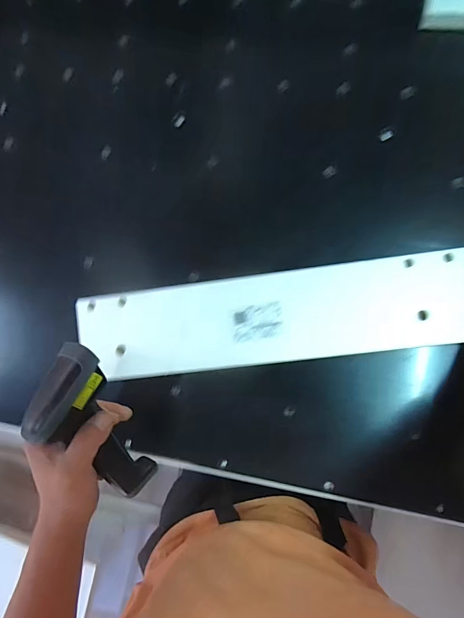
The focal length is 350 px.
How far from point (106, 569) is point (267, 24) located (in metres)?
0.936

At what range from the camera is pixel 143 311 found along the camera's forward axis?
0.429m

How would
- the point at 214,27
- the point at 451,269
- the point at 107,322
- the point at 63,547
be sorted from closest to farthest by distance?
the point at 63,547, the point at 451,269, the point at 107,322, the point at 214,27

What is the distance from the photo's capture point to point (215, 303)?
415 mm

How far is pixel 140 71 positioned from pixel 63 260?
0.869 feet

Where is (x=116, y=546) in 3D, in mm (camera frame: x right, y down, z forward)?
(-246, 509, 679)

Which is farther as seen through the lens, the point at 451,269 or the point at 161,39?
the point at 161,39

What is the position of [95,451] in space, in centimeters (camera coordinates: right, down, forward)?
(-12.5, 13.5, 31.0)

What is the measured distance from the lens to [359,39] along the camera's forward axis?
1.464 ft

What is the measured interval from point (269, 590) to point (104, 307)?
35.6 cm

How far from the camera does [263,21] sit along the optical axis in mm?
478

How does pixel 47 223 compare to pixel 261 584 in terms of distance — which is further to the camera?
pixel 47 223

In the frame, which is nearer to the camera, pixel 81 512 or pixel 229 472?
pixel 81 512

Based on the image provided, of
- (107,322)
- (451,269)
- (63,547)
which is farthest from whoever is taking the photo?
(107,322)

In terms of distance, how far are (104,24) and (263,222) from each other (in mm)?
321

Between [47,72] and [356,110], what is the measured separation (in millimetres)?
397

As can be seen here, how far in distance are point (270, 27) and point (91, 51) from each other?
0.229m

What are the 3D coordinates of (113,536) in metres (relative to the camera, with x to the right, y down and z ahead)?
(-0.253, 0.491, 0.687)

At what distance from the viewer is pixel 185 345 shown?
16.45 inches

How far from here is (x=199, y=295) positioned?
422 mm

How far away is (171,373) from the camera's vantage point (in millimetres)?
418

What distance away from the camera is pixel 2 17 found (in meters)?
0.556

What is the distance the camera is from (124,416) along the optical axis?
0.366 m
